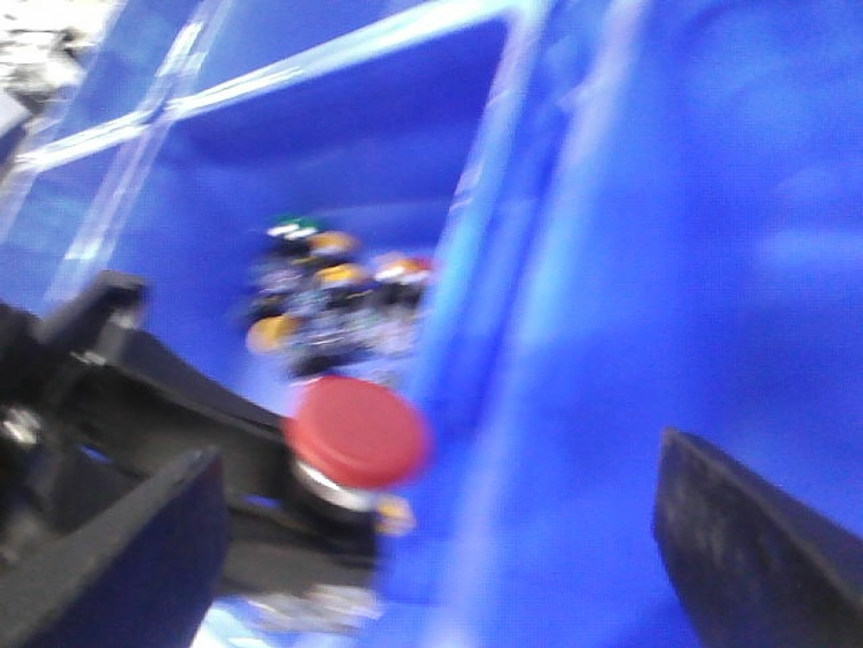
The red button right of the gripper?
no

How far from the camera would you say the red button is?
Roughly 17.3cm from the viewpoint.

